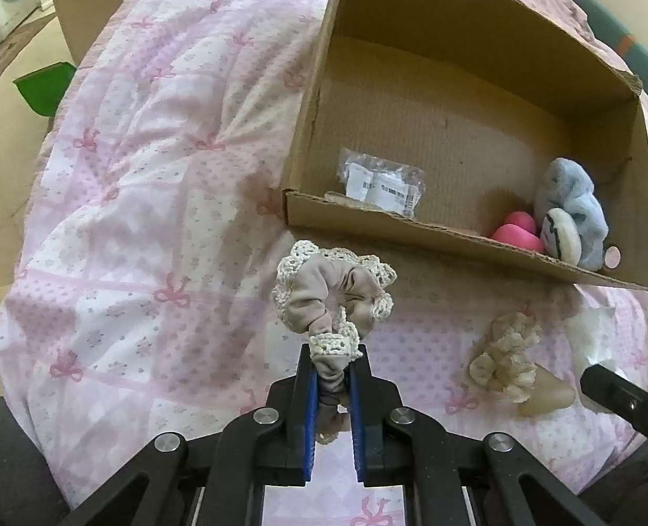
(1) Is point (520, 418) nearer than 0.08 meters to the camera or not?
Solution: No.
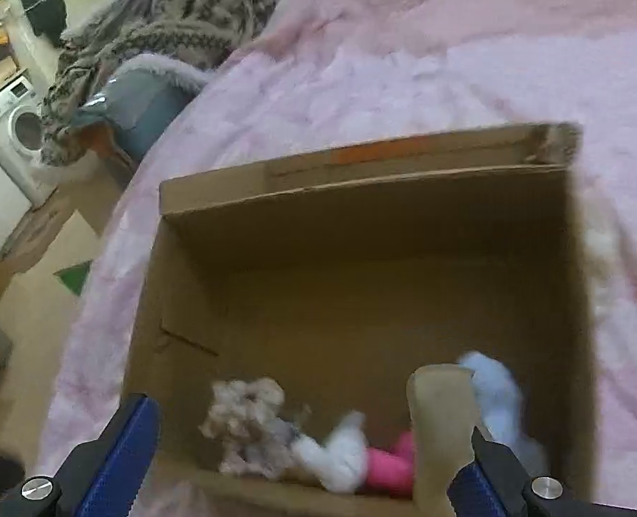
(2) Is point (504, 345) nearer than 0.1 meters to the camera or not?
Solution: No.
